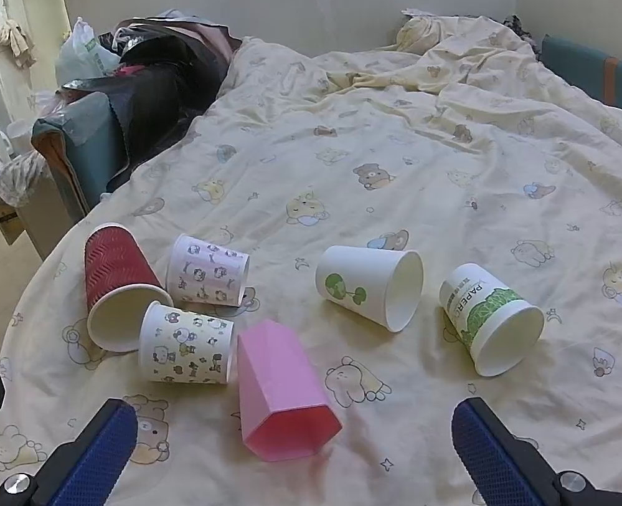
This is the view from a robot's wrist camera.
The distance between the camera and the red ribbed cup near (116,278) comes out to 314 mm.
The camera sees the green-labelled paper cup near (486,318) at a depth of 270 mm.
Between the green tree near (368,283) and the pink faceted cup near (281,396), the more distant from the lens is the green tree.
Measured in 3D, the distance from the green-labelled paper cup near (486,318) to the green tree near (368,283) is 100 mm.
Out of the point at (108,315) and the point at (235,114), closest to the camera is the point at (108,315).
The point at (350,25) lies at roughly 1467 mm from the camera.
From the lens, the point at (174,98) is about 974 mm away.
